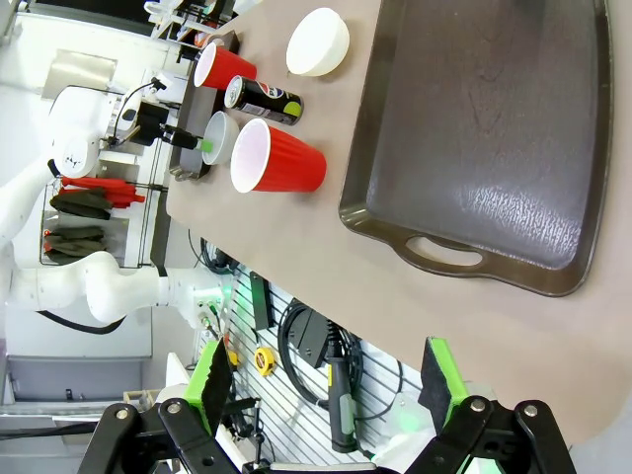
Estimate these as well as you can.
viewer distance to the point at x=566, y=141: 24.8 centimetres.
est. distance the point at x=445, y=301 to the point at x=127, y=212: 424.1 centimetres.
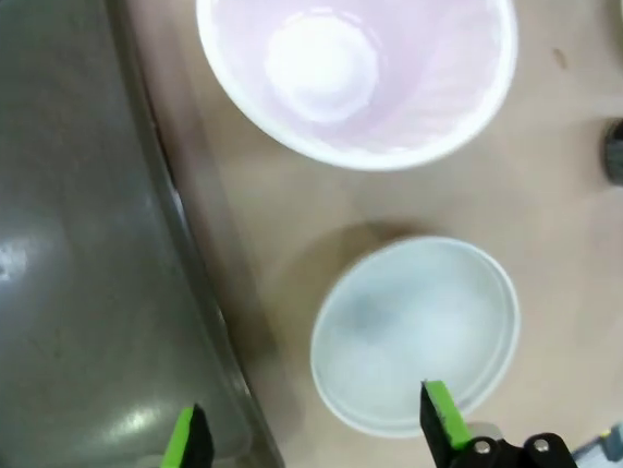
viewer distance to the point at x=541, y=251: 23.5 centimetres.
est. distance the point at x=172, y=85 to the point at x=390, y=213: 13.8 centimetres.
